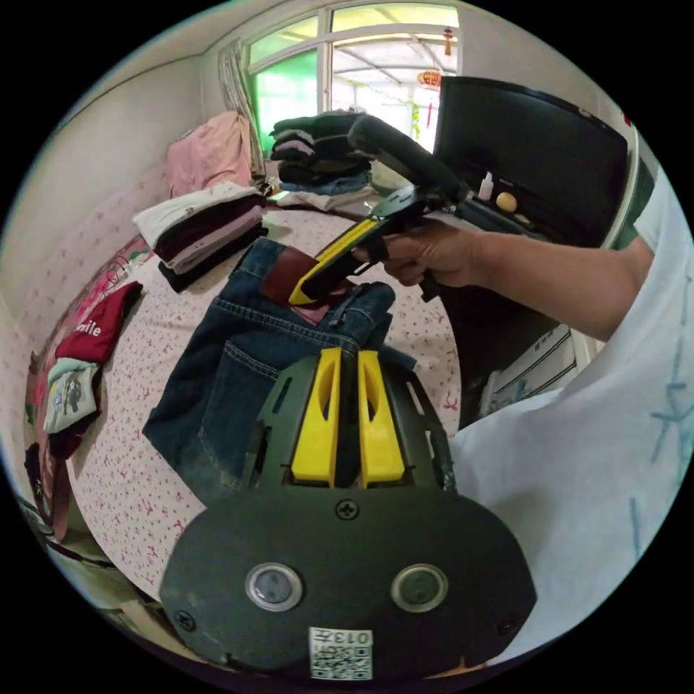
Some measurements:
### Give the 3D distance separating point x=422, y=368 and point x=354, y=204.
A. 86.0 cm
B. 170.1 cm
A. 86.0 cm

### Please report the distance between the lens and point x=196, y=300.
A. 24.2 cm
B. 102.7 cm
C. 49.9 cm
C. 49.9 cm

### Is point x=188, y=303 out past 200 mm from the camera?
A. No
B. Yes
B. Yes

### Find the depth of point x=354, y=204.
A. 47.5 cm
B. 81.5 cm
B. 81.5 cm

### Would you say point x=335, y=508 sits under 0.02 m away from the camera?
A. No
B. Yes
A. No

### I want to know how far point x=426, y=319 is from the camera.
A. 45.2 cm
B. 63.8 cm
A. 45.2 cm

